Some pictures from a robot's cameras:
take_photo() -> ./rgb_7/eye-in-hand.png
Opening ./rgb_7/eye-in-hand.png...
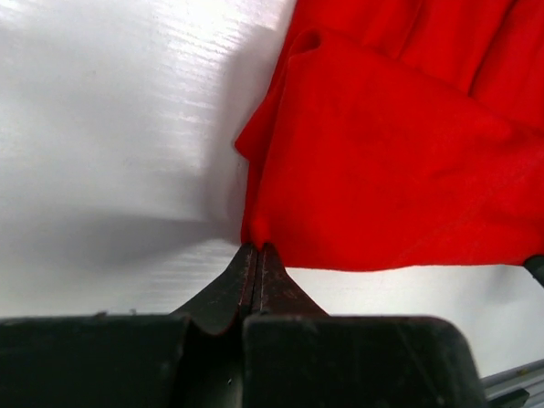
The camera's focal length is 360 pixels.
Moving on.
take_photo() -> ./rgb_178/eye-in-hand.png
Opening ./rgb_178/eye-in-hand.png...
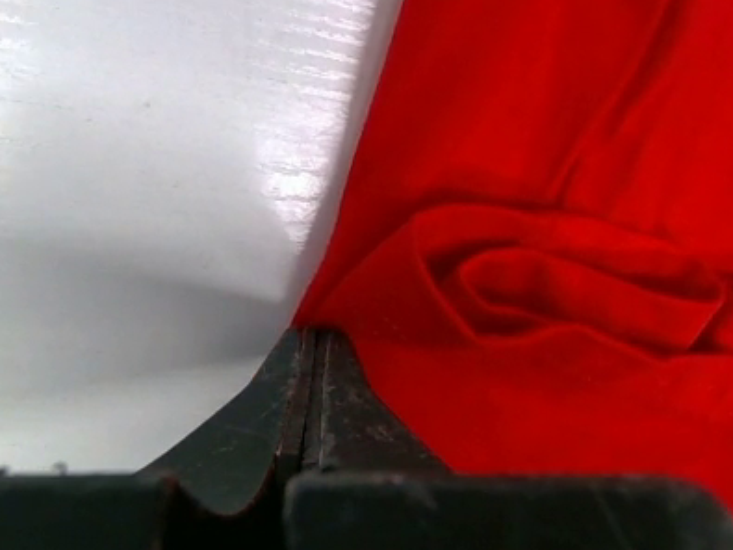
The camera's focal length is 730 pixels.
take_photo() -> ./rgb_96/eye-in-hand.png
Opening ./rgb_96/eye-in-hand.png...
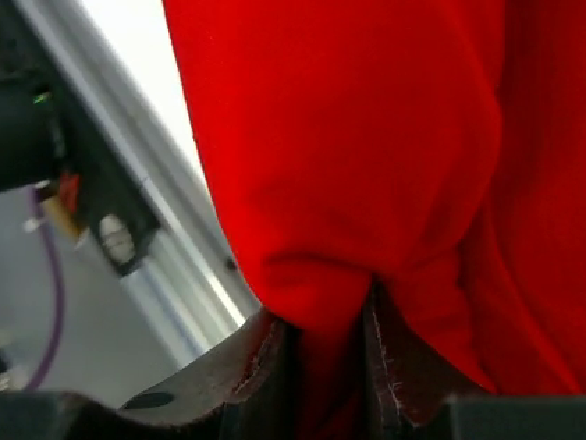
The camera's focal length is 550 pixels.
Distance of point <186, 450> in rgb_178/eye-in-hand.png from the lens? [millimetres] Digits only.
86
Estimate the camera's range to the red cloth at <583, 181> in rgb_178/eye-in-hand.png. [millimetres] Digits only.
151
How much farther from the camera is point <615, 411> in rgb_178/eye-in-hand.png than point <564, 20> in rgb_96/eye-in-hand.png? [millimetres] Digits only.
61
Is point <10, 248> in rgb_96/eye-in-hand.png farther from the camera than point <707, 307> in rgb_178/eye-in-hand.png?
yes
